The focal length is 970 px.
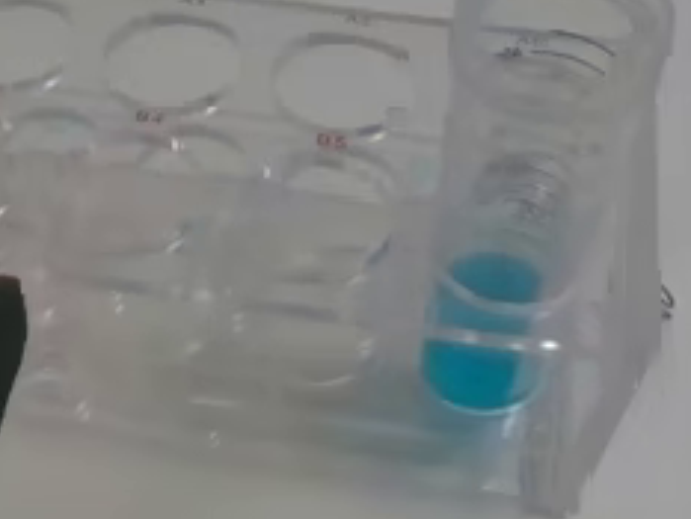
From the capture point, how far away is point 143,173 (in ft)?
0.917

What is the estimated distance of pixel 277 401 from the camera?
0.237 metres

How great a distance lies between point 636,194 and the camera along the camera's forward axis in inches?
11.30

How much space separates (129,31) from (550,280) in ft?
0.646

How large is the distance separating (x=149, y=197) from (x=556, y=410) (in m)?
0.124

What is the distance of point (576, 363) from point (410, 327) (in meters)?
0.044

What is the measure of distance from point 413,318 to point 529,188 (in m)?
0.094

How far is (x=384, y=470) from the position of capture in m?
0.228

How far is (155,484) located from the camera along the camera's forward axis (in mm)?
224

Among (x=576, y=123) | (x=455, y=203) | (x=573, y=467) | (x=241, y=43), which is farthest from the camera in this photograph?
(x=241, y=43)

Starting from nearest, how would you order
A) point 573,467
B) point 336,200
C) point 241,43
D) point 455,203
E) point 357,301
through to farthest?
point 455,203 < point 573,467 < point 357,301 < point 336,200 < point 241,43

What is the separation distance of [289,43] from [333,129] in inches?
1.64

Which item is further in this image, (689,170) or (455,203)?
(689,170)

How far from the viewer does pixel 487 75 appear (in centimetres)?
15.4

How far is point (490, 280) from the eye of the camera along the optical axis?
0.178 meters

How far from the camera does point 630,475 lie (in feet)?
0.759

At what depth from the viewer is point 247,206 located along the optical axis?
27.0 cm

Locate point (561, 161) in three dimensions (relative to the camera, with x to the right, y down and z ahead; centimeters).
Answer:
(3.4, -1.5, 15.7)

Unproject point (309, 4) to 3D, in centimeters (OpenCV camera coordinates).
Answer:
(-1.2, -8.5, 33.4)

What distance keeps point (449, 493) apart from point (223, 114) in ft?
0.455

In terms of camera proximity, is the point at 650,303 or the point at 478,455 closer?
the point at 478,455

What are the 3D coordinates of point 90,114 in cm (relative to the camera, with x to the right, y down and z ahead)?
(-7.8, -4.4, 29.8)

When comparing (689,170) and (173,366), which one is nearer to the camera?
(173,366)
